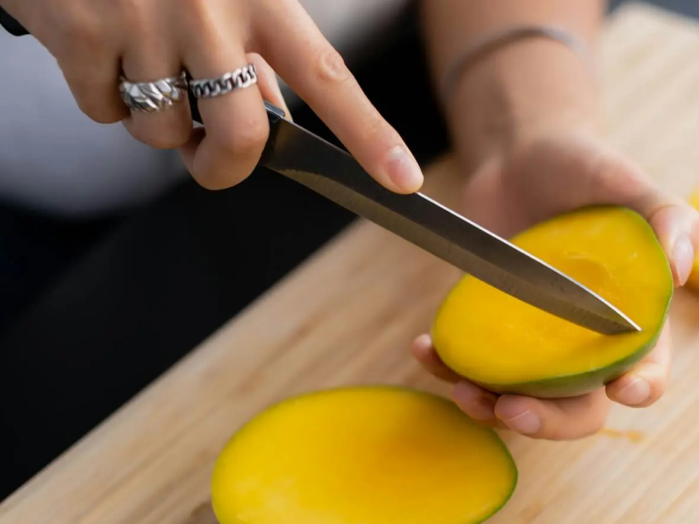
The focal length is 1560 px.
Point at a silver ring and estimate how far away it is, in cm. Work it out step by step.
Position in the image: (224, 82)
Opposite edges: (191, 92), (256, 74)
Size in pixels = sqrt((256 - 191)^2 + (92 - 74)^2) = 67 px
Physical size ≈ 2.0 cm
Depth = focal length * physical size / size in pixels = 1560 * 2.0 / 67 = 46.6 cm
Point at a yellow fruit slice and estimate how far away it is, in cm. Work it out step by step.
Position in the image: (359, 478)
Opposite edges: (211, 492), (513, 463)
Size in pixels = sqrt((513 - 211)^2 + (492 - 463)^2) = 303 px
Physical size ≈ 10.1 cm
Depth = focal length * physical size / size in pixels = 1560 * 10.1 / 303 = 52.0 cm
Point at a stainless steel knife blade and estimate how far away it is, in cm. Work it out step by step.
Position in the image: (436, 230)
Opposite edges: (271, 139), (641, 330)
Size in pixels = sqrt((641 - 271)^2 + (330 - 139)^2) = 416 px
Physical size ≈ 13.2 cm
Depth = focal length * physical size / size in pixels = 1560 * 13.2 / 416 = 49.5 cm
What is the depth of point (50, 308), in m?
0.740
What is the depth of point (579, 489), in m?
0.545
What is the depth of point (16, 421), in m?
0.691
